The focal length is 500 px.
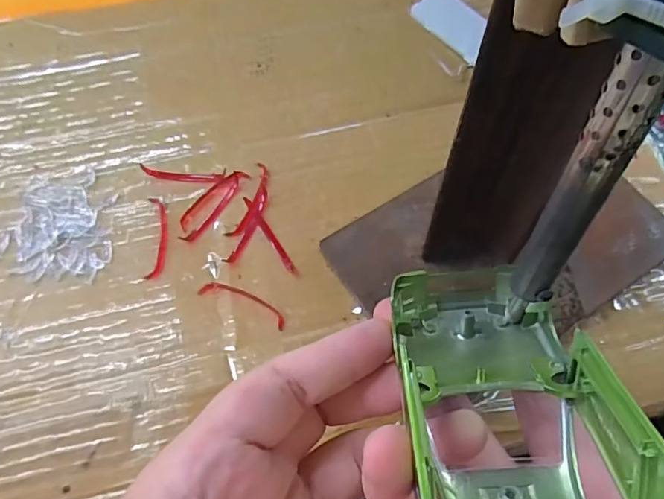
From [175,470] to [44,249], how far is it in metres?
0.173

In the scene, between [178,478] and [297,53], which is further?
[297,53]

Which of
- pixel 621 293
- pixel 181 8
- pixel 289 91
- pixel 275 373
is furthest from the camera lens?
pixel 181 8

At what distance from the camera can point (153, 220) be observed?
0.862 feet

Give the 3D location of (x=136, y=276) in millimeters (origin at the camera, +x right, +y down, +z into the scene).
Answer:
(-96, 13, 248)

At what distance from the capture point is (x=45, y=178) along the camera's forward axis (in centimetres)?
27.1

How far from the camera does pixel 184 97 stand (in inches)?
11.77

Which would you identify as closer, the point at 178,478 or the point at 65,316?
the point at 178,478

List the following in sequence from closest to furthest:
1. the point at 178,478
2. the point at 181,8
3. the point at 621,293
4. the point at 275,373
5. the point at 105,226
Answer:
the point at 178,478
the point at 275,373
the point at 621,293
the point at 105,226
the point at 181,8

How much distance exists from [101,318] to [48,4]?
0.228 m

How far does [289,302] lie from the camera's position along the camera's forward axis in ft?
0.793

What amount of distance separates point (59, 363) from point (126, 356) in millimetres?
29

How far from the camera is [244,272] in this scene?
9.78 inches

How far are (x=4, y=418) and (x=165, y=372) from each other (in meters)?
0.068

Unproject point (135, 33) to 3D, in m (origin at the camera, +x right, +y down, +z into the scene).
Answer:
(-0.124, -0.136, 0.322)

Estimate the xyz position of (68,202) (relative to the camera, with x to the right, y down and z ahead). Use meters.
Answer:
(-0.137, -0.024, 0.263)

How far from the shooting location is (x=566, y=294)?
22.7cm

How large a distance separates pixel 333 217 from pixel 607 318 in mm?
141

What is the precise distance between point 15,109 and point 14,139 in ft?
0.069

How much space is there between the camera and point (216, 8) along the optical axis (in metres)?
0.330

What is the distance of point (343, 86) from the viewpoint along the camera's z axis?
29.6 cm

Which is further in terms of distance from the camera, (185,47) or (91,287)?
(185,47)

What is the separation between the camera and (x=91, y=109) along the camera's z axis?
0.965ft
